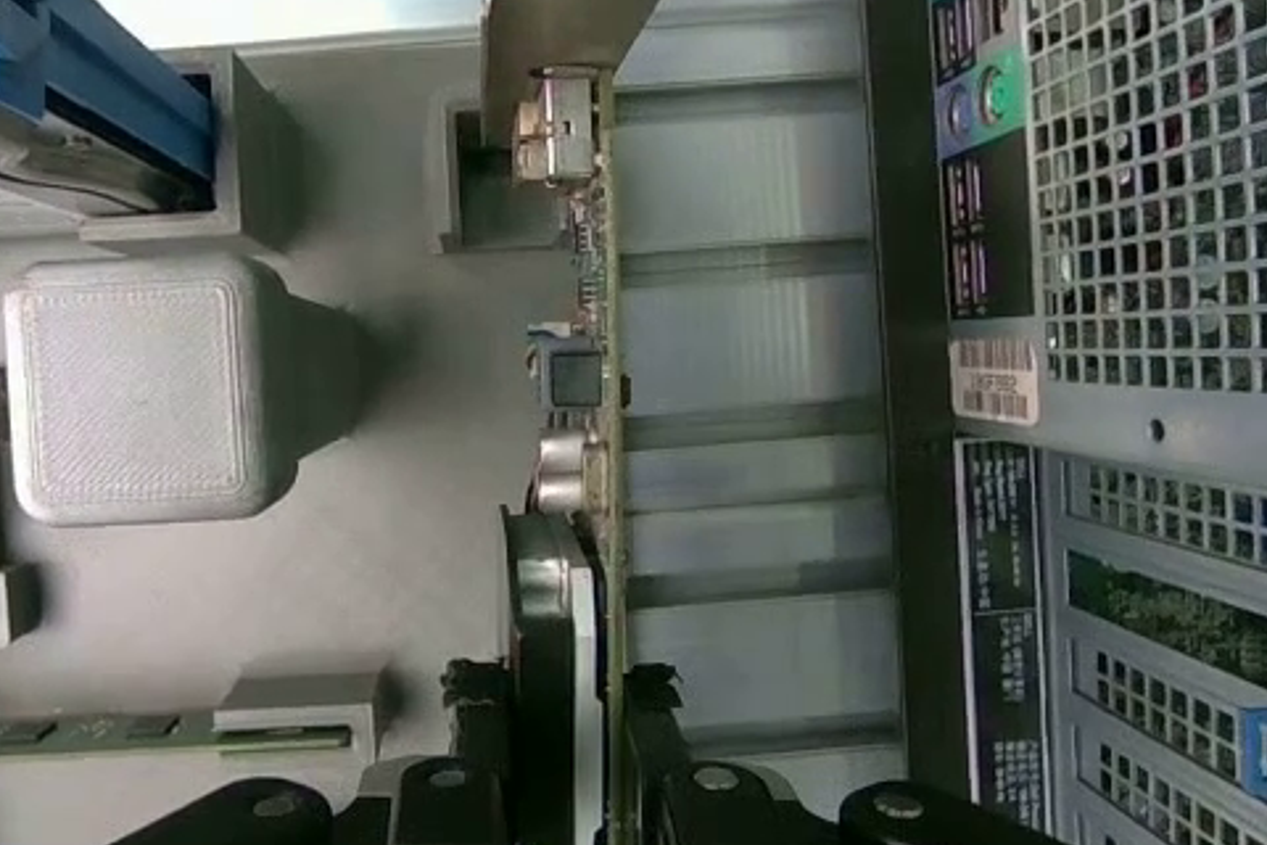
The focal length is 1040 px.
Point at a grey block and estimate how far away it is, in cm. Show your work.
Position in the image: (151, 389)
Edges: (186, 253), (202, 522)
Span in pixels = sqrt((202 - 186)^2 + (522 - 253)^2) = 269 px
True span: about 2.9 cm
Depth = focal length * true span / span in pixels = 1040 * 2.9 / 269 = 11.2 cm
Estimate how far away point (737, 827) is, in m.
0.095
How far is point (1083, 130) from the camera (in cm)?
18.5
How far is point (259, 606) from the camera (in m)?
0.253
